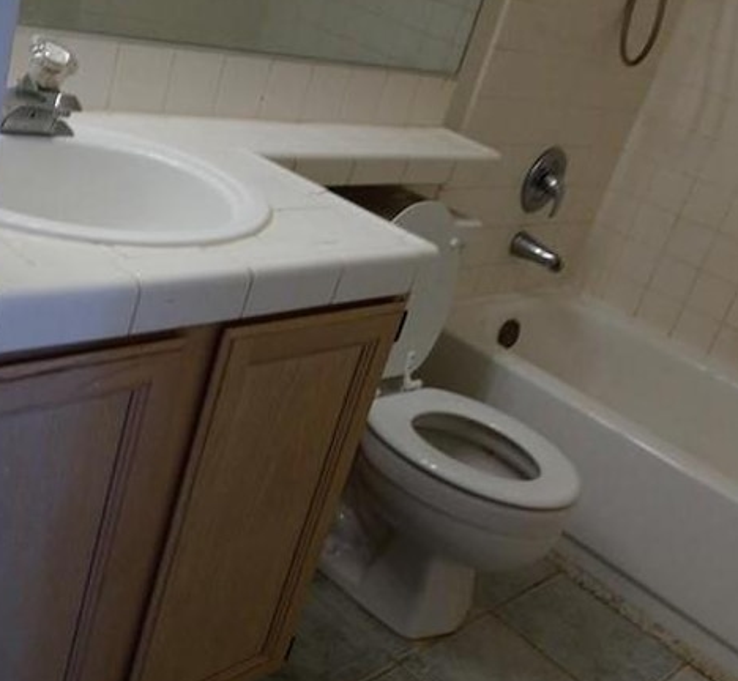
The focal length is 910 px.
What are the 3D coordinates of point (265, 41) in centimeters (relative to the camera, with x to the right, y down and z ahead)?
(-19, -54, 165)

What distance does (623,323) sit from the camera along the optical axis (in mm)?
2602

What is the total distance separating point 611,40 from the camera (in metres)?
2.23

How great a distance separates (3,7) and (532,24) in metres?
1.69

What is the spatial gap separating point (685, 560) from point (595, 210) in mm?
1063

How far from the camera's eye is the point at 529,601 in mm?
2022

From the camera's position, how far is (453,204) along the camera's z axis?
2.08 m

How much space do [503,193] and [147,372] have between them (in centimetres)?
143

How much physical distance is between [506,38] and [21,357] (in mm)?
1445

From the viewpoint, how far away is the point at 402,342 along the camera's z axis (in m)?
1.84

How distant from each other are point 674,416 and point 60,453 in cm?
196

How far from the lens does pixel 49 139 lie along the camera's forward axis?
1.24m

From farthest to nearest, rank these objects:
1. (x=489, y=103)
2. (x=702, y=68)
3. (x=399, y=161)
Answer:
(x=702, y=68)
(x=489, y=103)
(x=399, y=161)

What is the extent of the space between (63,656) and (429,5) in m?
1.44

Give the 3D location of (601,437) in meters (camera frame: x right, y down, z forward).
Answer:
(0.52, 0.22, 2.06)

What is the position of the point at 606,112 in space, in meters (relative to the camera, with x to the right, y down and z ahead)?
(0.62, -0.60, 2.39)

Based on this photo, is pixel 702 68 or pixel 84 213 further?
pixel 702 68

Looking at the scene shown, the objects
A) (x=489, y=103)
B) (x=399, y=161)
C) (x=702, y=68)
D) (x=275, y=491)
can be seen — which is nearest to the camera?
(x=275, y=491)

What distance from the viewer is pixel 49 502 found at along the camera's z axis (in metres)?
0.94

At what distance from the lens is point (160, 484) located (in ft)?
3.48

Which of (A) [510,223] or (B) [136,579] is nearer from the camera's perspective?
(B) [136,579]

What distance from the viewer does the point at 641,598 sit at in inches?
81.7
